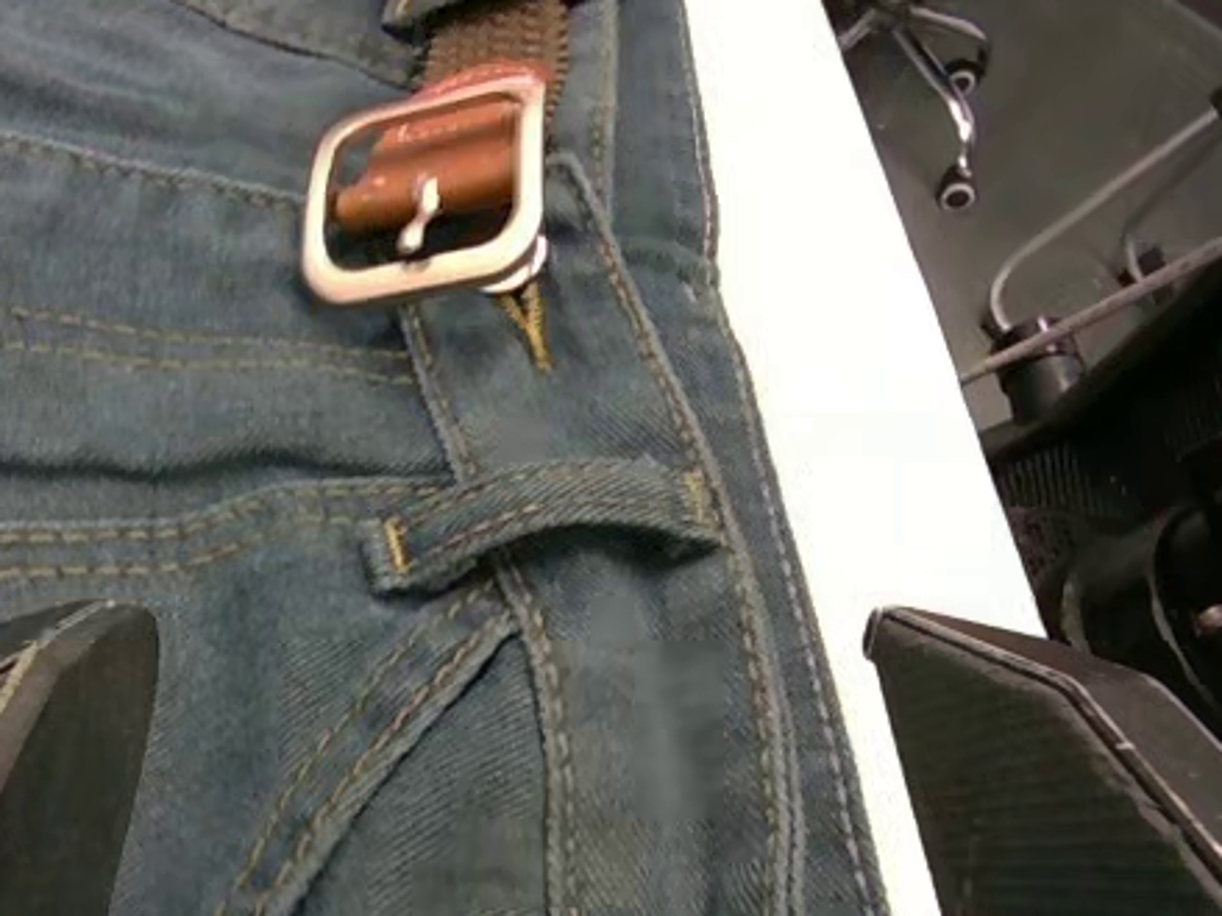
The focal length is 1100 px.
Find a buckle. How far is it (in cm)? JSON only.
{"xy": [460, 148], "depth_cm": 18.9}
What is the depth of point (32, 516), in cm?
16.7
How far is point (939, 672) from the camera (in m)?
0.09
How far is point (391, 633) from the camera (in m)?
0.16
